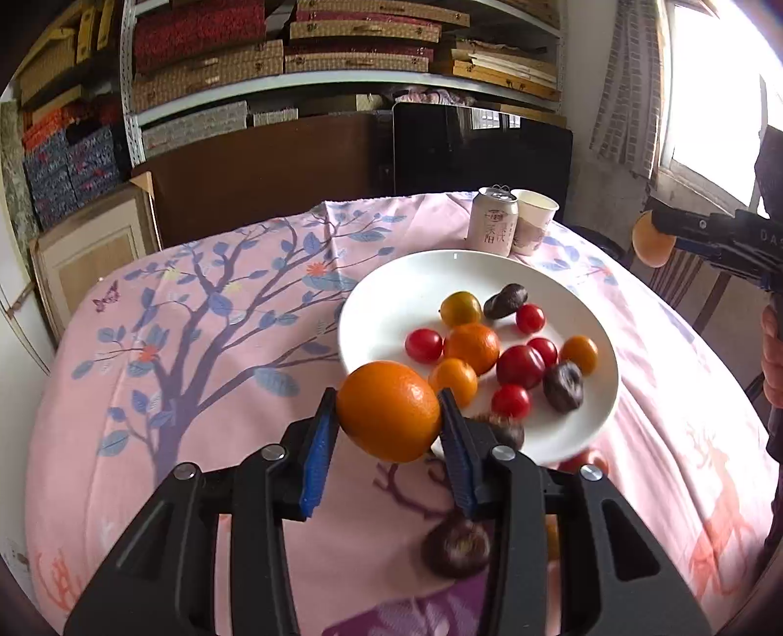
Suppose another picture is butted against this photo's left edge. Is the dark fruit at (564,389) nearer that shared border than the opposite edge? no
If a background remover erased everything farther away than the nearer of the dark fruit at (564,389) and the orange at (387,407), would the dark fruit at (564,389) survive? no
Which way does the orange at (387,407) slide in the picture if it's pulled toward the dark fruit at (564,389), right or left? right
